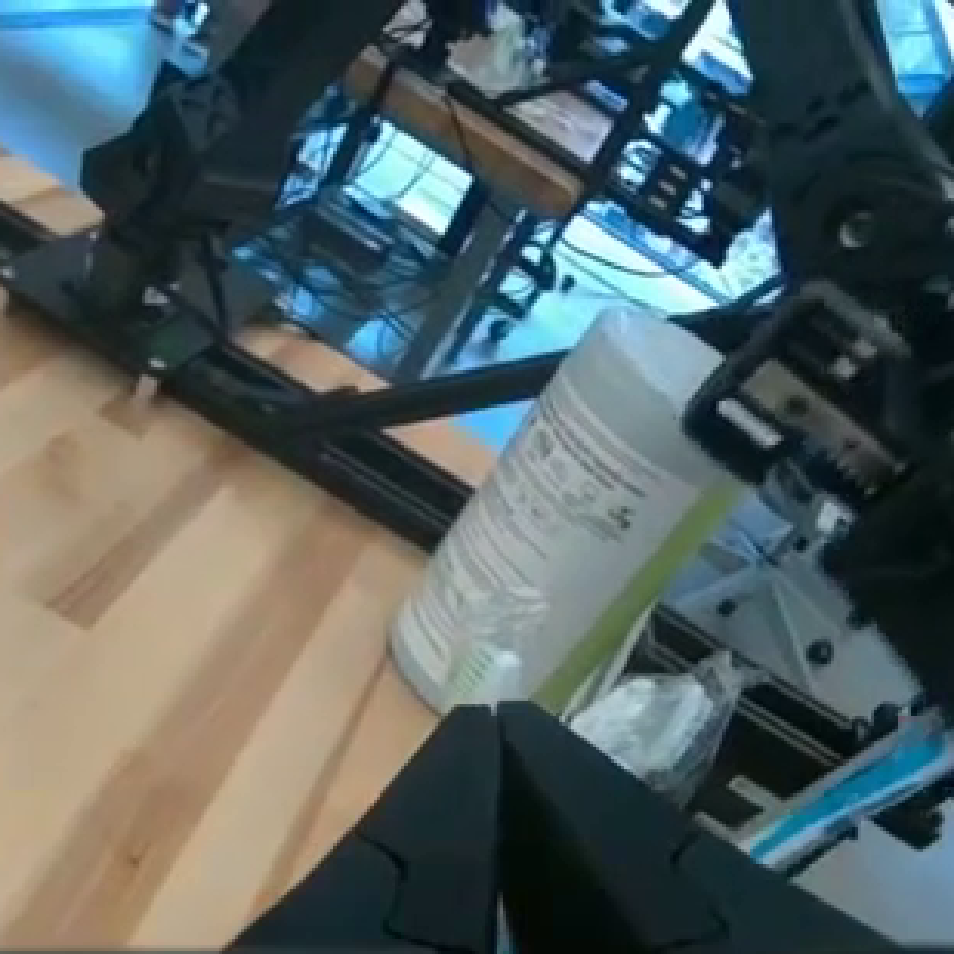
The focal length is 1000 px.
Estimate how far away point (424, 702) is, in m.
0.538
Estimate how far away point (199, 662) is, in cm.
48.3
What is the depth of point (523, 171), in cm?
170.9
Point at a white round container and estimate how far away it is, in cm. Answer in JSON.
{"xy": [606, 498], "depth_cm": 45.1}
